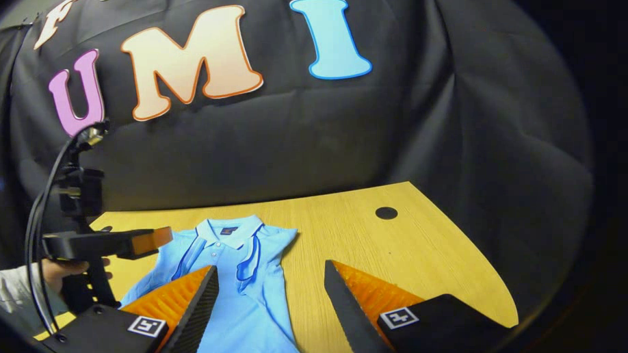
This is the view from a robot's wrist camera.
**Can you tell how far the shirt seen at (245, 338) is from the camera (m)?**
0.228 m.

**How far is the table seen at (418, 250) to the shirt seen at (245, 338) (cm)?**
36.4 cm.

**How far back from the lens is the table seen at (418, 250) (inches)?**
15.5 in.

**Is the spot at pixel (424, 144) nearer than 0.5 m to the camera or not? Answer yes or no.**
No.

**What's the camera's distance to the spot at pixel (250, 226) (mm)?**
491 mm.

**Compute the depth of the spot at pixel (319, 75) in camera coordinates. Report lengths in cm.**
49.8 cm.

